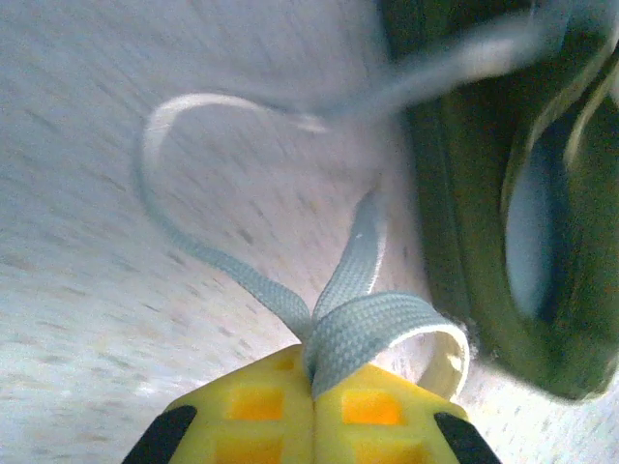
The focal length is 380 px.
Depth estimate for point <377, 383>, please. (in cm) I'd estimate 7.2 centimetres.
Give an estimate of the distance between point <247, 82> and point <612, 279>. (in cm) About 15.9 centimetres apart.
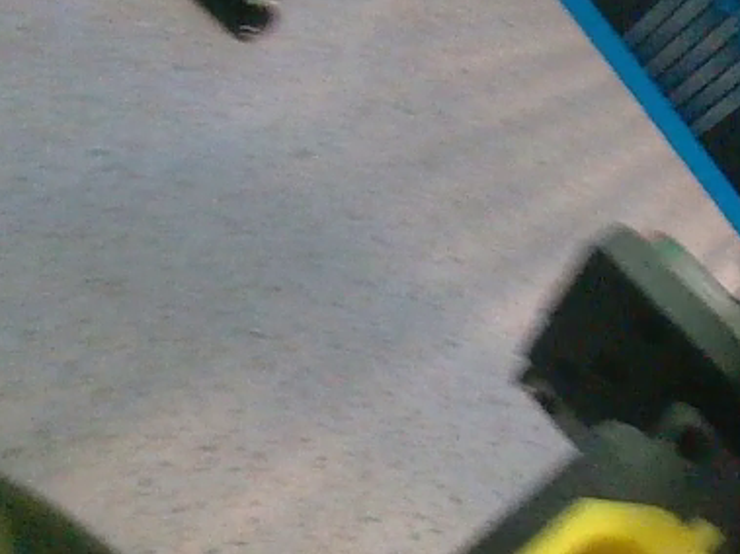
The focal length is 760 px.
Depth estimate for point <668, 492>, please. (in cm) I'd estimate 10.6 centimetres.
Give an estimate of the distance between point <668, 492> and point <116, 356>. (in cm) About 24.2 centimetres apart.
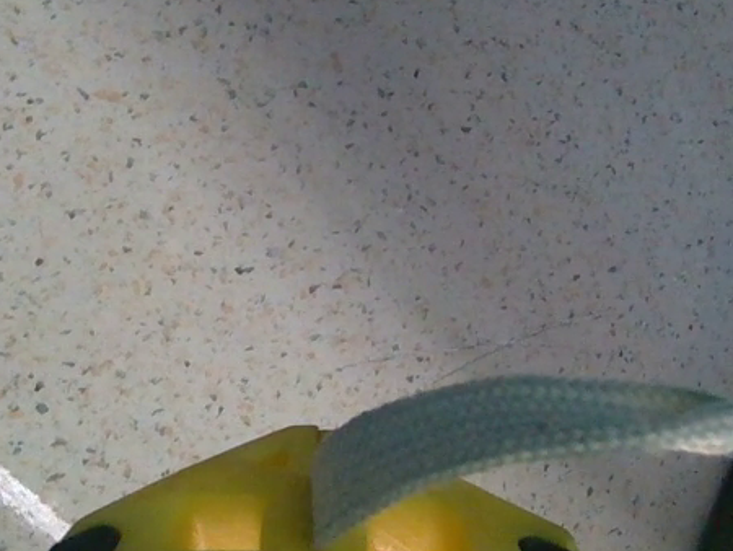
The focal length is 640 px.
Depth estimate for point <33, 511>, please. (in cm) I'd estimate 19.7 centimetres.
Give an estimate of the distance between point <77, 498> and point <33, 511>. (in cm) About 1.4 centimetres apart.
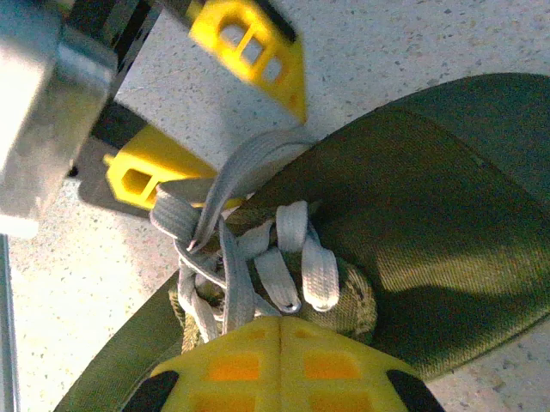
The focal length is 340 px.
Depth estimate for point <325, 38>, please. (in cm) I'd estimate 19.9 centimetres.
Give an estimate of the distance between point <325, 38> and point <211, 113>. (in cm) About 8.7 centimetres apart.
